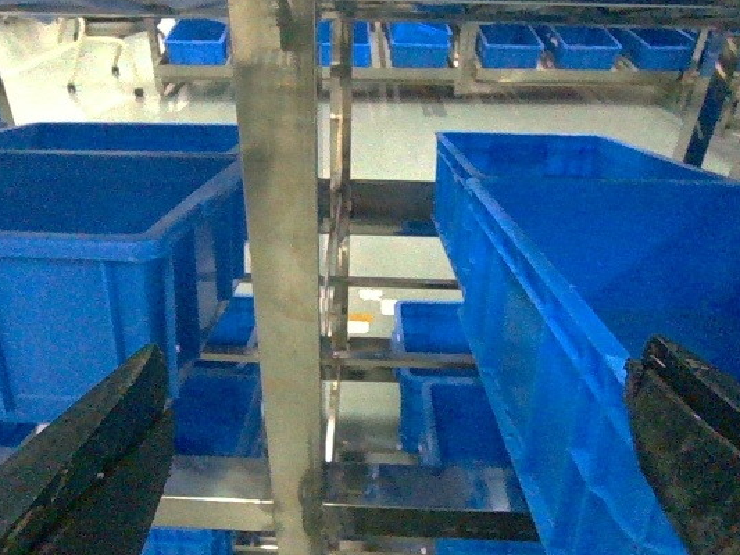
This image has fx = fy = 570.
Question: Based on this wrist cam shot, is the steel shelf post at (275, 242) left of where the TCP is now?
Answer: Yes.

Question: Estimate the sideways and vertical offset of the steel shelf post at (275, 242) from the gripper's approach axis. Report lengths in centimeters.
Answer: 5.0cm to the left and 8.2cm down.

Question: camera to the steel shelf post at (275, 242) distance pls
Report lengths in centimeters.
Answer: 29.6cm.

